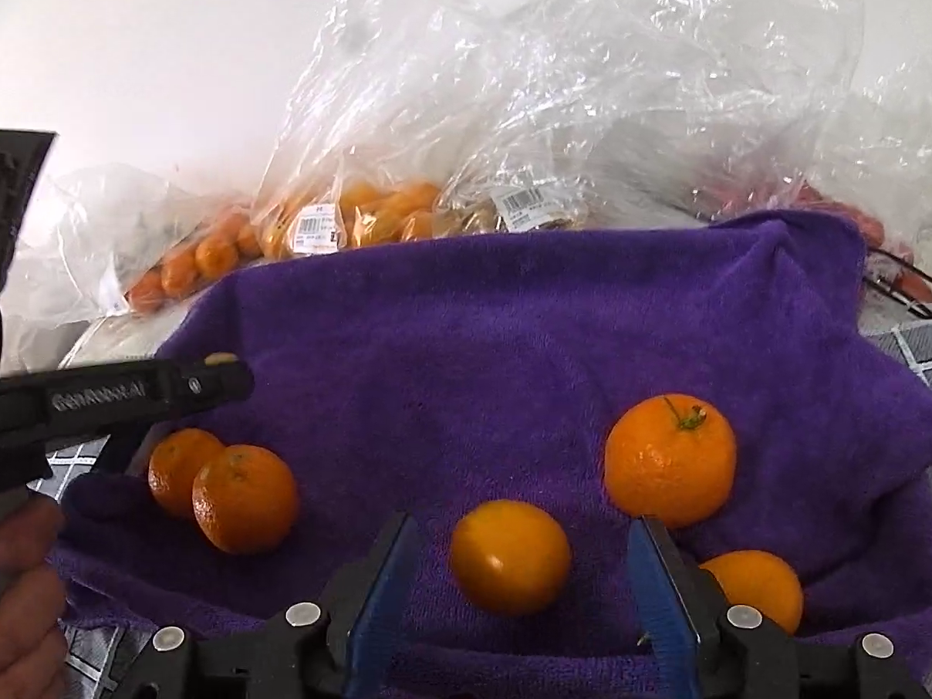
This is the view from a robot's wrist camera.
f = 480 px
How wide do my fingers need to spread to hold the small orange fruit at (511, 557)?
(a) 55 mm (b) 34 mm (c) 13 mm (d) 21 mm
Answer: b
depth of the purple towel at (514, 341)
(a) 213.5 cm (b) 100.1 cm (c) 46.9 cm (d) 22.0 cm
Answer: d
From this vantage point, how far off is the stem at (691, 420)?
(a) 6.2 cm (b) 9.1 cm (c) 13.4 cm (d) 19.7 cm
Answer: c
